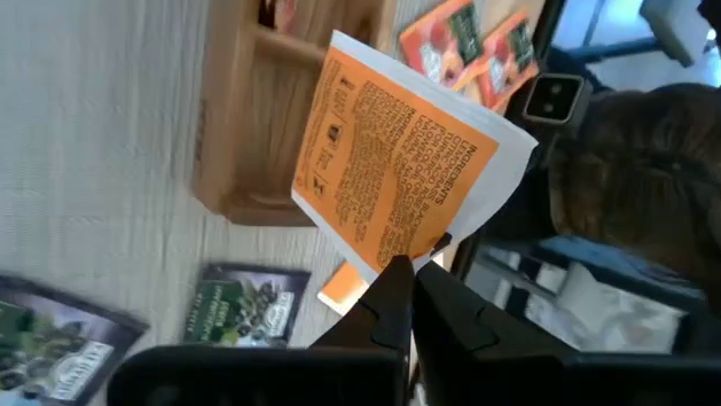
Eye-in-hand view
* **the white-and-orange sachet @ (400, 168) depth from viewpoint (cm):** 11.2
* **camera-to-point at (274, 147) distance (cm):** 21.8
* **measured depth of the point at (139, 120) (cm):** 17.6
